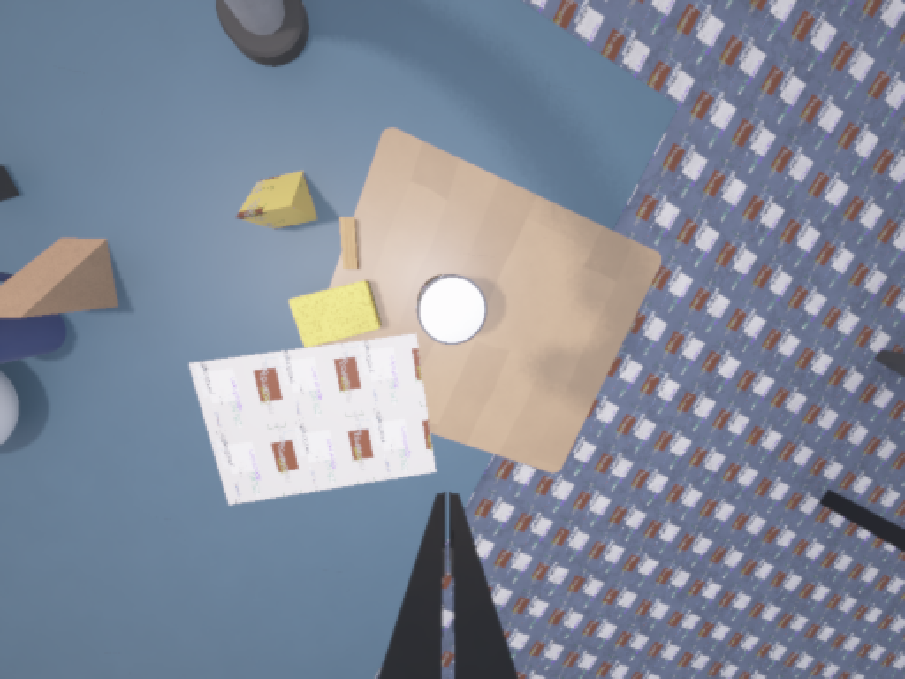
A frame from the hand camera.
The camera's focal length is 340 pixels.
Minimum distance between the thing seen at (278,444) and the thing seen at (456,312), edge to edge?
2.2 cm
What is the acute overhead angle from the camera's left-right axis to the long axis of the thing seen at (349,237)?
90°
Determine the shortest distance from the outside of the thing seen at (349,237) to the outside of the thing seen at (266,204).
2.9 cm
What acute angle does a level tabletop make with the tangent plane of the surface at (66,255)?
53°
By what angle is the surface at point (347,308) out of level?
0°
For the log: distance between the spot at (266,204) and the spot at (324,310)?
12.8 cm
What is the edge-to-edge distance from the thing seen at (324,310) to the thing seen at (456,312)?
5.2 cm
